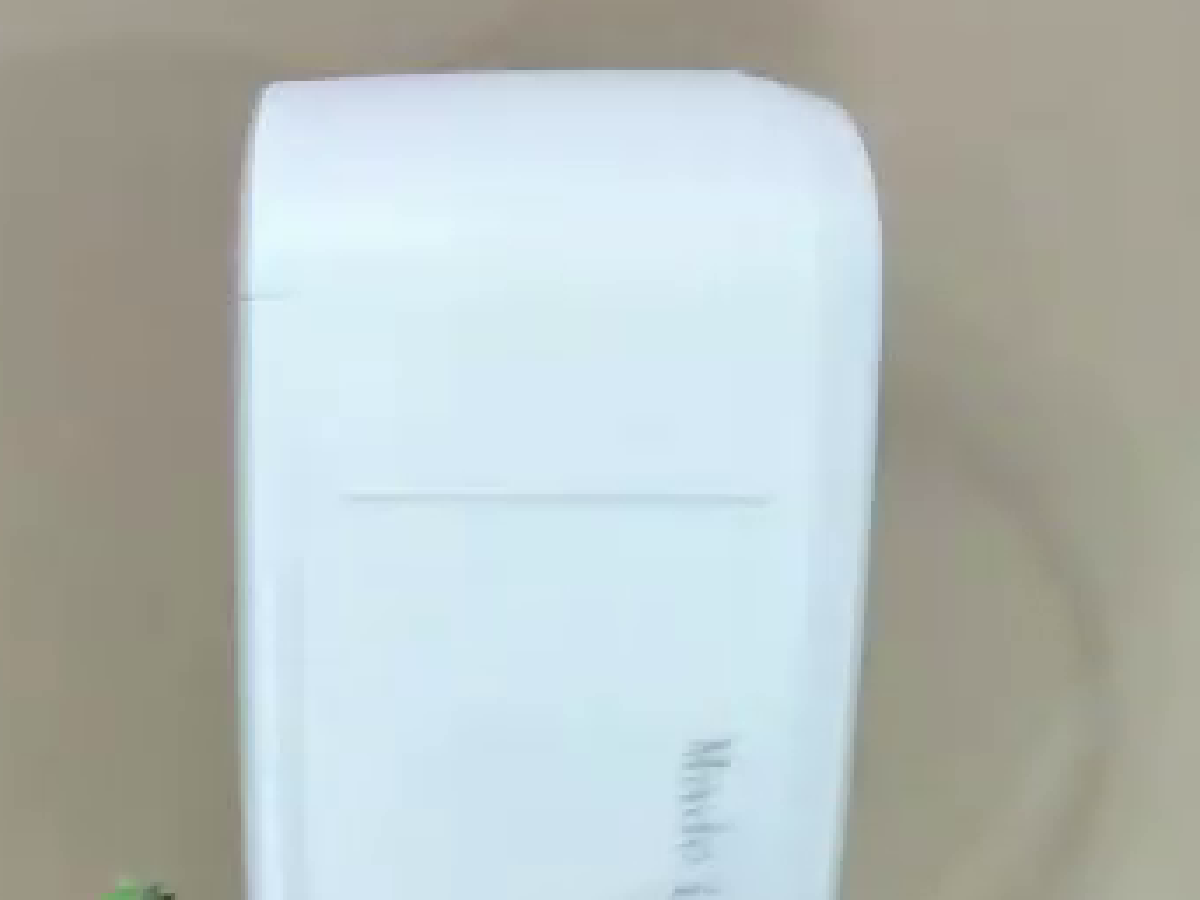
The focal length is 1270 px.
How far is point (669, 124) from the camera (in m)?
0.087
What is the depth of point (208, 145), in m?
0.150
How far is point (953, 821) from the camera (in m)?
0.174
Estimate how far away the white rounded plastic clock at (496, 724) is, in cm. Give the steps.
Physical span ≈ 4.8 cm
Opposite edges: (243, 724), (855, 724)
Apparent span = 855 − 243 = 612 px
Depth = focal length × physical span / apparent span = 1270 × 4.8 / 612 = 10.0 cm
